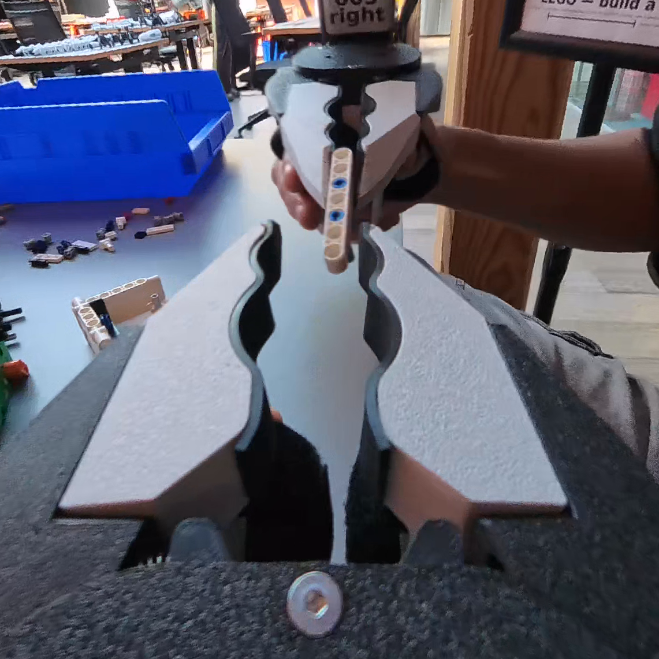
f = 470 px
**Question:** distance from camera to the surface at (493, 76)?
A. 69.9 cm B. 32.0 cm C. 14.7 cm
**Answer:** A

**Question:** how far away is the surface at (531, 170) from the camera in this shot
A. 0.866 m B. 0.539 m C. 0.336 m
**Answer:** C

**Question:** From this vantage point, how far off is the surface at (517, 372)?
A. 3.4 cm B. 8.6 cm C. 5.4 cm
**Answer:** B

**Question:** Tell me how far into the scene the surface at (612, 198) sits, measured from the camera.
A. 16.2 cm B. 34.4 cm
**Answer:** B

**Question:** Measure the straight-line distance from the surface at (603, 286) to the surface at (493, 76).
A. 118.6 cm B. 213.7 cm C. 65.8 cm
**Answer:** A

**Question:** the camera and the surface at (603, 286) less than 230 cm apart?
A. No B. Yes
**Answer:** B

